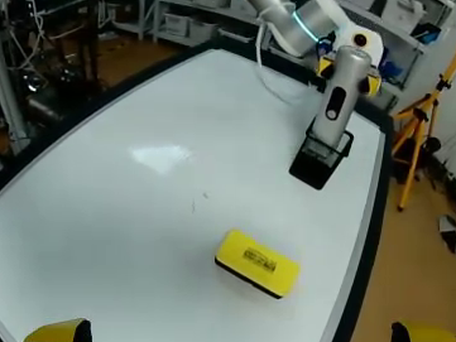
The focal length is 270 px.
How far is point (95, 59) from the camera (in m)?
1.431
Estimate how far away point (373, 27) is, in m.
1.588
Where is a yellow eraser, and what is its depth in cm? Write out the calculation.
Position in the image: (241, 255)
Edge pixels: (222, 245), (293, 284)
Size in pixels = √((293 - 222)² + (284 - 245)²) = 81 px
Physical size ≈ 10.9 cm
Depth = focal length · physical size / size in pixels = 270 · 10.9 / 81 = 36.3 cm
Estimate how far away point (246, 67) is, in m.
0.696
